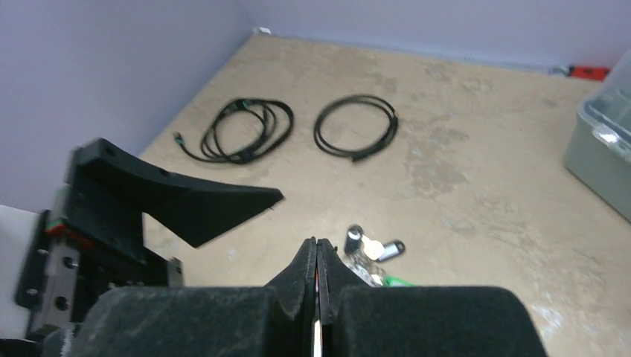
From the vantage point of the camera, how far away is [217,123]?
26.94 inches

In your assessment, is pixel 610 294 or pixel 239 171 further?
pixel 239 171

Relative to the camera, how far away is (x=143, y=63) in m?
0.665

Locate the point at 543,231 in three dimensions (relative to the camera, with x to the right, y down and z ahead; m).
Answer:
(0.294, 0.065, 0.424)

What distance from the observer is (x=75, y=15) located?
0.544 metres

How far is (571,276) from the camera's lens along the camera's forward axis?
0.388 metres

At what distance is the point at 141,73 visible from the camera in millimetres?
668

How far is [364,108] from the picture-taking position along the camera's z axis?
2.039ft

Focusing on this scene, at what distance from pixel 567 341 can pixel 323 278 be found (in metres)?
0.404

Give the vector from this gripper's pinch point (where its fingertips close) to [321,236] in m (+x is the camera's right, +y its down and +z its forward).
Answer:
(0.001, 0.056, 0.343)

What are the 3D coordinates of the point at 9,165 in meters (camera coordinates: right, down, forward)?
(-0.512, -0.029, 0.524)

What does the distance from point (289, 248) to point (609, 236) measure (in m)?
0.424

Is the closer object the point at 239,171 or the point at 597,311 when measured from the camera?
the point at 597,311

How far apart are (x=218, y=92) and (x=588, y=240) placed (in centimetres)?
73.5

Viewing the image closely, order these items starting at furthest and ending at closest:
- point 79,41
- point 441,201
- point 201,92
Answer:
1. point 201,92
2. point 79,41
3. point 441,201

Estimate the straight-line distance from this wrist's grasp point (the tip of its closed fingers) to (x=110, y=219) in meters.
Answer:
0.112

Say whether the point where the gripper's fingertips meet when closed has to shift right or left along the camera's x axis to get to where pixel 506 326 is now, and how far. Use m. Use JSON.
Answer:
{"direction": "right", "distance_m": 0.020}

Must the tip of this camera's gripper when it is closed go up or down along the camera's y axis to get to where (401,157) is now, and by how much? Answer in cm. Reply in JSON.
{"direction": "up", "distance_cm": 6.9}

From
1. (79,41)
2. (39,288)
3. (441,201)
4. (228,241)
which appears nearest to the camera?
(39,288)

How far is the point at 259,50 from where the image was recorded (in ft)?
2.677

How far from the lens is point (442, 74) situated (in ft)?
2.062

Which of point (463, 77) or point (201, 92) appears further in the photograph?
point (201, 92)

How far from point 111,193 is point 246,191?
0.256 ft

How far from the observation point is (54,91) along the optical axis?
0.549m

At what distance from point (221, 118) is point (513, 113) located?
55.8 cm

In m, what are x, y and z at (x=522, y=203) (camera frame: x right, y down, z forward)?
(0.284, 0.029, 0.452)

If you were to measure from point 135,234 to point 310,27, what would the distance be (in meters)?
0.748
